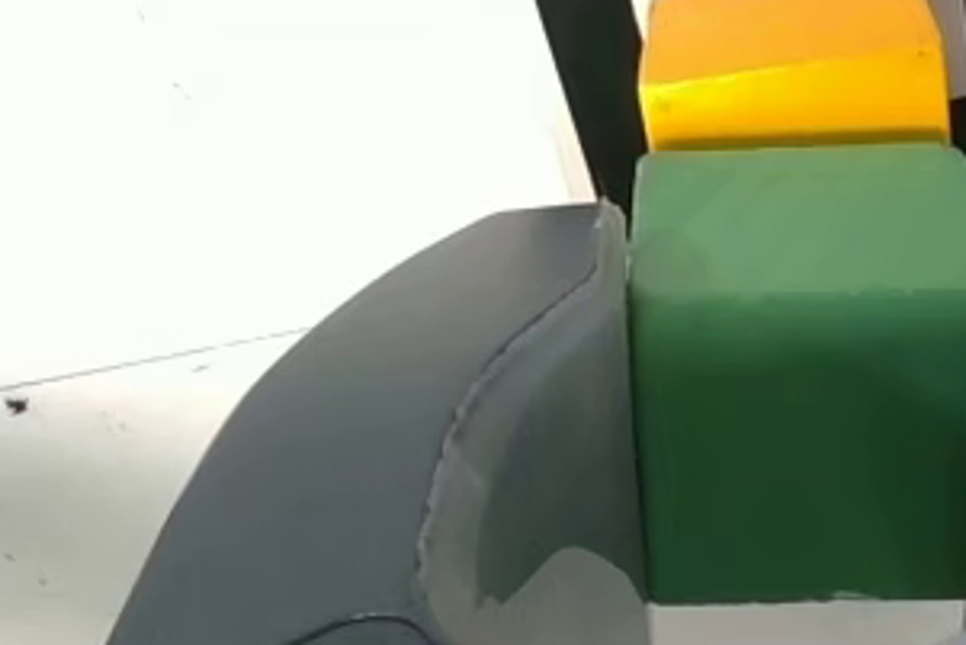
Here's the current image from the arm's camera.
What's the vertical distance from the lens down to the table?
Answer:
The camera is 238 mm above the table.
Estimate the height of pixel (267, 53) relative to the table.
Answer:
Relative to the table, the height of pixel (267, 53) is 0 mm.
